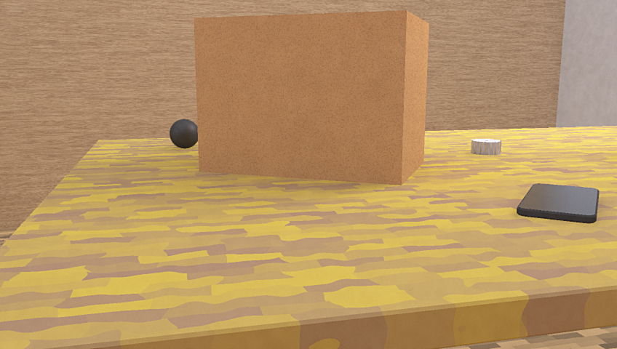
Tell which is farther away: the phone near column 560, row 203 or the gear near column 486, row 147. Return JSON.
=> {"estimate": "gear"}
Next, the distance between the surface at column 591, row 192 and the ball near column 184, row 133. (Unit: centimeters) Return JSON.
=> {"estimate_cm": 69.5}
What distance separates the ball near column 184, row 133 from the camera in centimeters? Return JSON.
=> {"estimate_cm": 105.0}
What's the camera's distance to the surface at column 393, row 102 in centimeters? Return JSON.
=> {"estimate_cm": 71.7}
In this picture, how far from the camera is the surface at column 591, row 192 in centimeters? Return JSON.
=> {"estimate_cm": 65.1}
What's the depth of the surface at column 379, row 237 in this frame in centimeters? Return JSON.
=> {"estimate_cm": 50.0}
